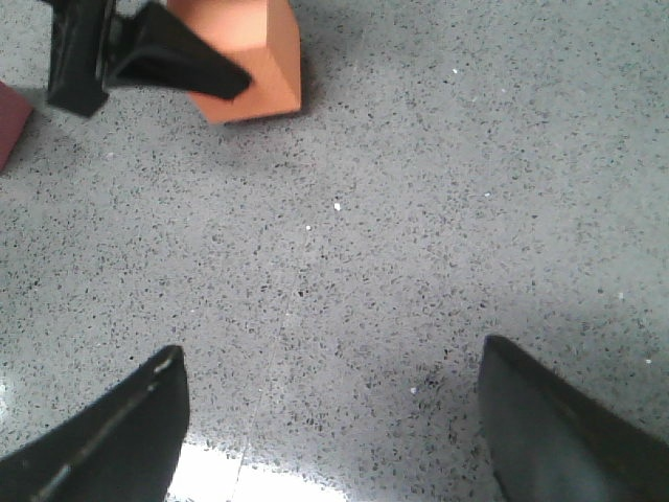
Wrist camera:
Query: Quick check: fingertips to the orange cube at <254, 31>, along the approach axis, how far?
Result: About 19.5 cm
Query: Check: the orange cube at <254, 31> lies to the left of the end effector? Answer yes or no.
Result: Yes
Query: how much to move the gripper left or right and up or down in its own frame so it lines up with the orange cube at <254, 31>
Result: 4.5 cm left and 7.7 cm up
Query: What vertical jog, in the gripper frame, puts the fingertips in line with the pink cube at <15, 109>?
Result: 2.8 cm up
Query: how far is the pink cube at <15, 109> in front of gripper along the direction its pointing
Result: About 27.6 cm
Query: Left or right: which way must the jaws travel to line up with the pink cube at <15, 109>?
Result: Left
